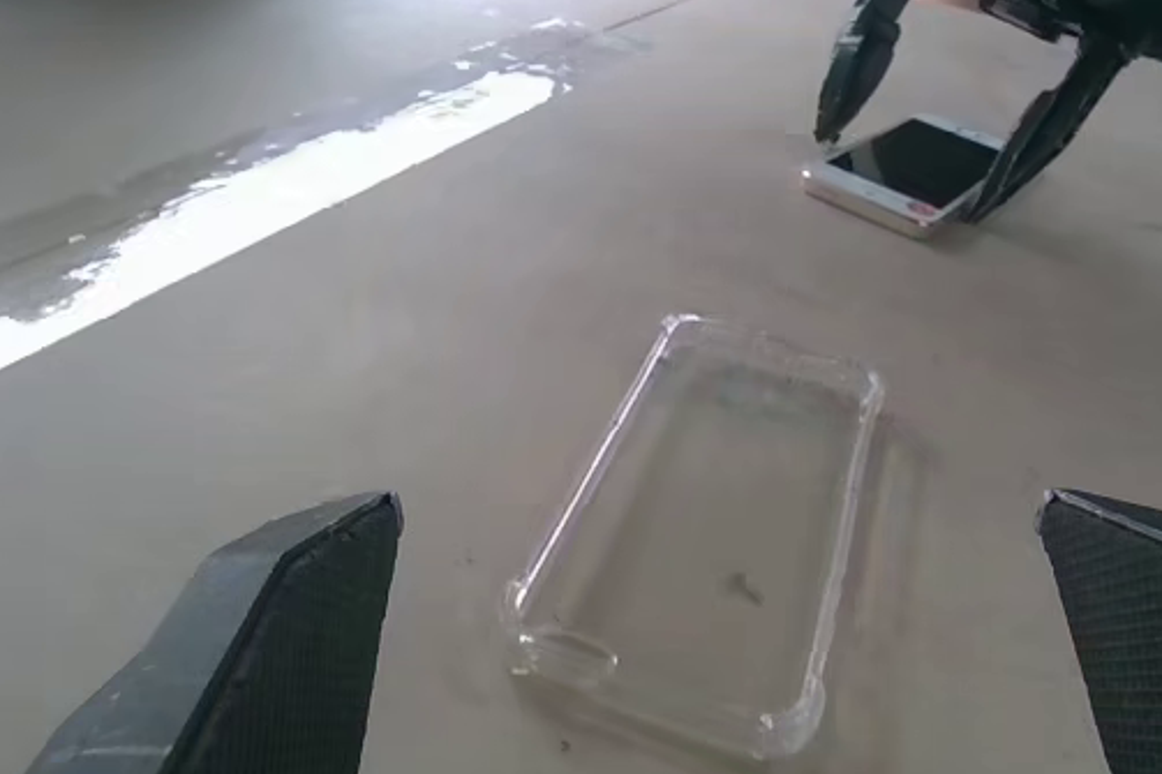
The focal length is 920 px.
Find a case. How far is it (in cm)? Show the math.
Pixel: (708, 539)
Edge pixels: (572, 496), (845, 574)
Size in pixels = √((845 − 572)² + (574 − 496)²) = 284 px
Real size ≈ 5.8 cm
Distance = focal length × real size ÷ size in pixels = 920 × 5.8 ÷ 284 = 18.8 cm
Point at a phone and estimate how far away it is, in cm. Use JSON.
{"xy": [915, 165], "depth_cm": 34.1}
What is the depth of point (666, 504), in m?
0.192
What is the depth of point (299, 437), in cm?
18.8
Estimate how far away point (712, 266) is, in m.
0.268
